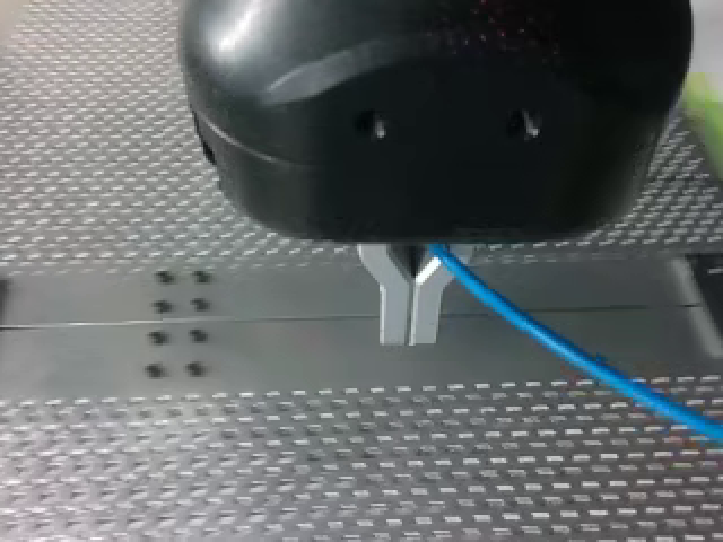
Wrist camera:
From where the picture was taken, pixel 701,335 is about 560mm away.
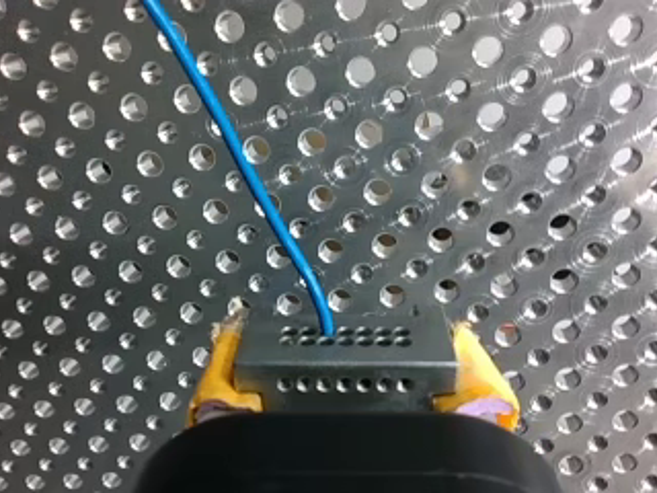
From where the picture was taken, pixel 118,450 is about 276mm away.
